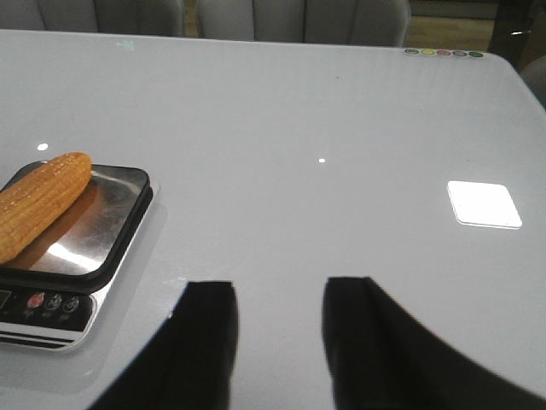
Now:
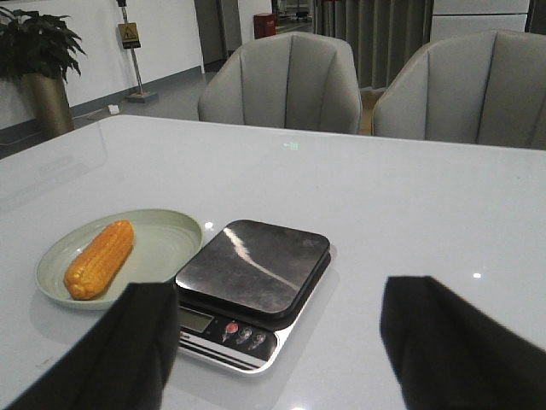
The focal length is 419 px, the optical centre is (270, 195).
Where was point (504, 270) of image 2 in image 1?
[323, 176]
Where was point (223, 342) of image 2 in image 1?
[25, 320]
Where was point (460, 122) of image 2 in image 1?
[286, 17]
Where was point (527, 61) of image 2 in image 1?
out of view
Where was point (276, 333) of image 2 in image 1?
[92, 295]
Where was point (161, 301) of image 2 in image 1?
on the gripper
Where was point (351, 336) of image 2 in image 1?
[180, 275]
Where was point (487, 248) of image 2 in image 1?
[309, 155]
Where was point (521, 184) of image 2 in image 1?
[339, 84]
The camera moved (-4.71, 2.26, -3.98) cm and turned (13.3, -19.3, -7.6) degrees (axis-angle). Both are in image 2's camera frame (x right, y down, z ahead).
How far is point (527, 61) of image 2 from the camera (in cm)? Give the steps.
In image 1: out of view, so can't triangulate
Depth by eye ~ 97.7 cm
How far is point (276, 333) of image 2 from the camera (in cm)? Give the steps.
In image 1: (92, 295)
Lens distortion: small
Corrected for the turn = (92, 295) rotated by (-13.3, 19.3, 7.6) degrees = (218, 376)
Parallax in x = 218 - 276 = -58 px
Pixels from centre = 218 - 270 = -52 px
Depth = (focal length * move right - pixels from centre * move ahead) / parallax = (419 * (-4.71) - (-52) * (-3.98)) / (-58) = (-1973.49 - 206.96) / (-58) = -2180.45 / (-58) = 37.6 cm
